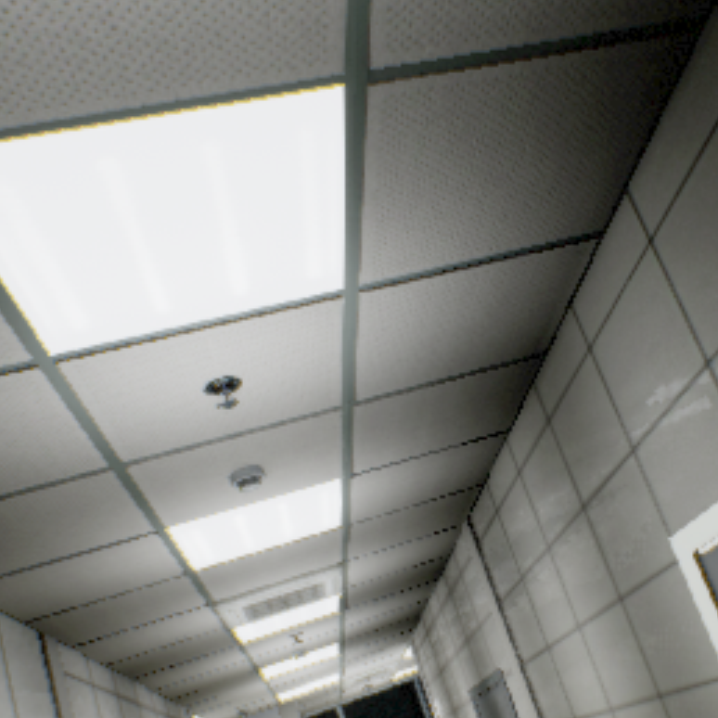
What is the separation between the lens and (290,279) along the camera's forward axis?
3018 millimetres

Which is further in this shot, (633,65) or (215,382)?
(215,382)

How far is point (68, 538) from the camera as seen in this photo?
14.9ft

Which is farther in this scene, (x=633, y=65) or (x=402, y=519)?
(x=402, y=519)

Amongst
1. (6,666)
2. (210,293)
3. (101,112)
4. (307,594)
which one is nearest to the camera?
(101,112)

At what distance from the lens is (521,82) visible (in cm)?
246

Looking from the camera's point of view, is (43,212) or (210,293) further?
(210,293)

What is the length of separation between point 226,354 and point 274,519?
84.2 inches

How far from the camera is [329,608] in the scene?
8.24 meters

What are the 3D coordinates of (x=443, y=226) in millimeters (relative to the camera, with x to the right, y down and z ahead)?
(297, -422, 2989)

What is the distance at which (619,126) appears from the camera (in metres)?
2.76

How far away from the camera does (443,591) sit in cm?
874

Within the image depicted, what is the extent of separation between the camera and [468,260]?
3229mm

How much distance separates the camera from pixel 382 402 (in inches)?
164

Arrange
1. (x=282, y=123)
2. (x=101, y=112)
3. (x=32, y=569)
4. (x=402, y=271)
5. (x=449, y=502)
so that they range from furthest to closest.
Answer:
(x=449, y=502)
(x=32, y=569)
(x=402, y=271)
(x=282, y=123)
(x=101, y=112)

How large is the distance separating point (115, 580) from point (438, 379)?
2.46 metres

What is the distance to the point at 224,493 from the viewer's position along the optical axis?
4629 mm

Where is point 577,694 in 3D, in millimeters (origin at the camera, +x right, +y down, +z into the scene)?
(1345, 2069, 5148)

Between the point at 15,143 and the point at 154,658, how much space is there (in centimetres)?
637

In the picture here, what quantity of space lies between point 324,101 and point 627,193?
1297 mm

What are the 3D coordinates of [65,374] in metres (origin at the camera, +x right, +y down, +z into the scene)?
(-0.94, 0.07, 3.15)

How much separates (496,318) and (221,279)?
4.23 ft

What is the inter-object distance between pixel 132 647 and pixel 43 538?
3.00 metres
